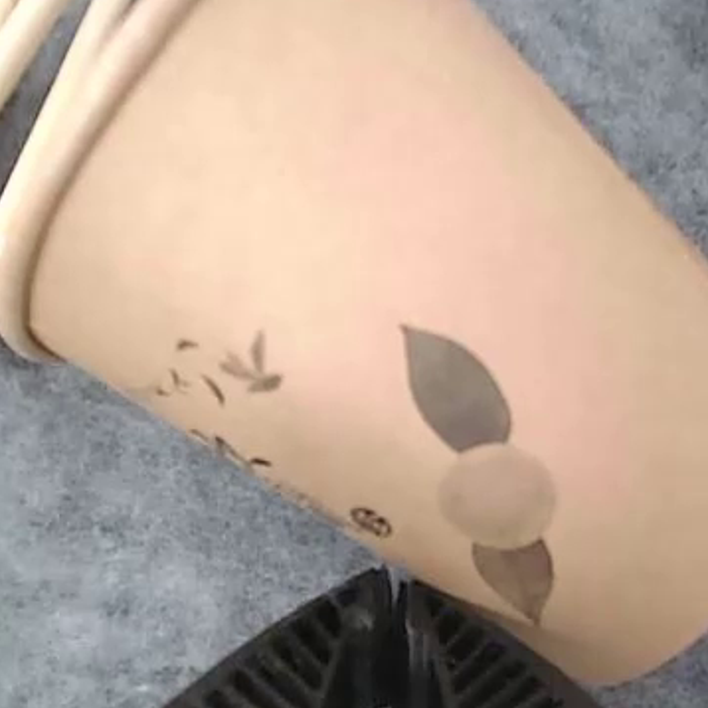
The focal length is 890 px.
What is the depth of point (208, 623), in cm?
14.3
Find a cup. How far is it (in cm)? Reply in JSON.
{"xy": [418, 345], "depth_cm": 10.2}
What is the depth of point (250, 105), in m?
0.096
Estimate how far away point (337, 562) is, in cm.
14.8
